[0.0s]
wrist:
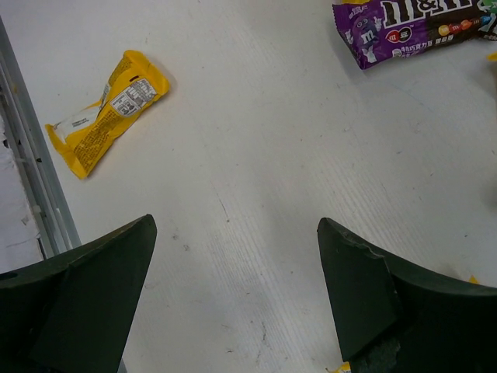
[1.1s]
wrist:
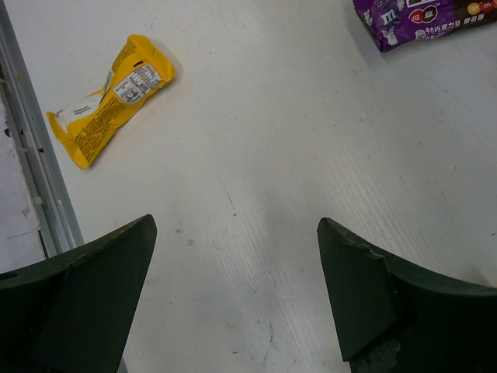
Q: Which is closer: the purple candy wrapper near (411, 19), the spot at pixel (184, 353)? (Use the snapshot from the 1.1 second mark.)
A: The purple candy wrapper near (411, 19).
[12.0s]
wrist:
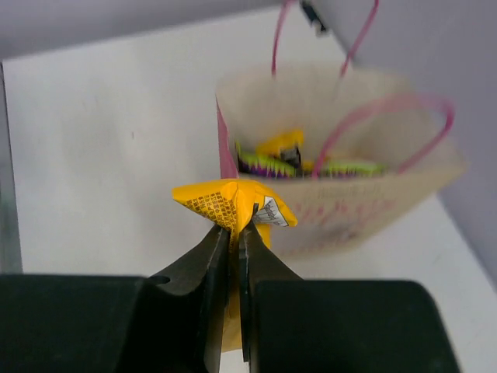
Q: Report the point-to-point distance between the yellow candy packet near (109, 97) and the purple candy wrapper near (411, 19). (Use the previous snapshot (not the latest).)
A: Around 10.1in.
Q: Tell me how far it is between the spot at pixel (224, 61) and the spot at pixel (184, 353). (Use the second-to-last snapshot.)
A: Around 10.4in.
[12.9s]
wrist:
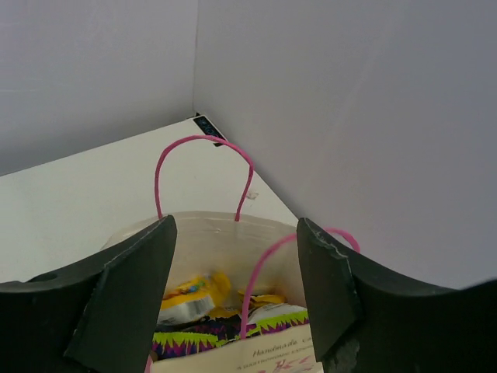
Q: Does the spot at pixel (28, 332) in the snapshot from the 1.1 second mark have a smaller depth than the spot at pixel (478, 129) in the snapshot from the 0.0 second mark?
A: Yep.
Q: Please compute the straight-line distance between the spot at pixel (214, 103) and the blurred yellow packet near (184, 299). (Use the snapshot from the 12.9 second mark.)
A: Around 20.8in.
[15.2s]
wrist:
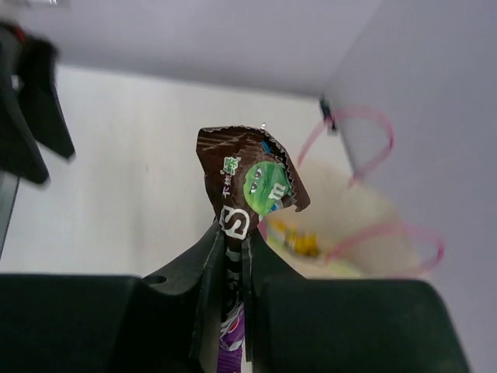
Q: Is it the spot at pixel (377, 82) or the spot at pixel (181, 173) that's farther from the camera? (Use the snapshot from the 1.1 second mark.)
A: The spot at pixel (181, 173).
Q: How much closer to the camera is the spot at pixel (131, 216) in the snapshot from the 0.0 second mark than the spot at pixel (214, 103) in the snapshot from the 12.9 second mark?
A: 16.7in.
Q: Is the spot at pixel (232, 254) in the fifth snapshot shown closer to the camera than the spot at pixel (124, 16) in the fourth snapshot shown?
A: Yep.
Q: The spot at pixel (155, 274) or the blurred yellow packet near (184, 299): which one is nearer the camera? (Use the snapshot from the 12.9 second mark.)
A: The spot at pixel (155, 274).
